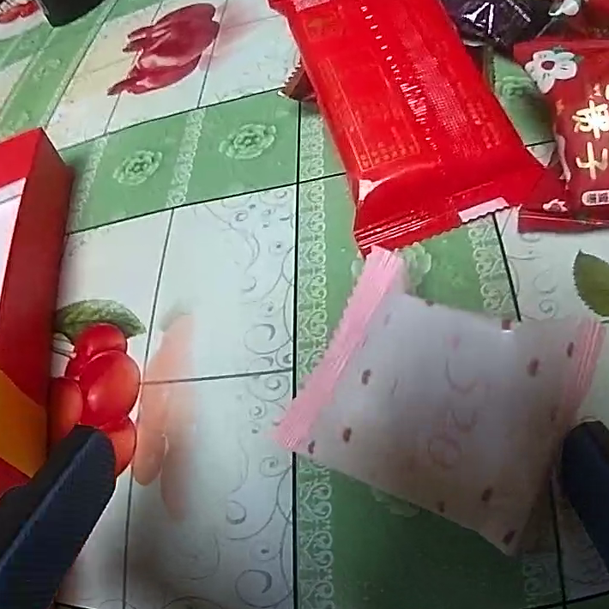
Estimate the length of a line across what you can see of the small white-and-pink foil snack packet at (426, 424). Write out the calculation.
Actual size ≈ 4.9 cm
Opposite edges: (393, 494), (479, 314)
Size in the image = sqrt((479 - 393)^2 + (494 - 314)^2) = 199 px
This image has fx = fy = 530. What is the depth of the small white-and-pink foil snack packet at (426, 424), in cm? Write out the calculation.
Depth = focal length * actual size / size in the image = 530 * 4.9 / 199 = 13.1 cm
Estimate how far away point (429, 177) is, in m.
0.150
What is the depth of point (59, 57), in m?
0.292
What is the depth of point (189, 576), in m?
0.112
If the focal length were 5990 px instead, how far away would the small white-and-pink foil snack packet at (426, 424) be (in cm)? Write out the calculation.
Depth = focal length * actual size / size in the image = 5990 * 4.9 / 199 = 147.5 cm
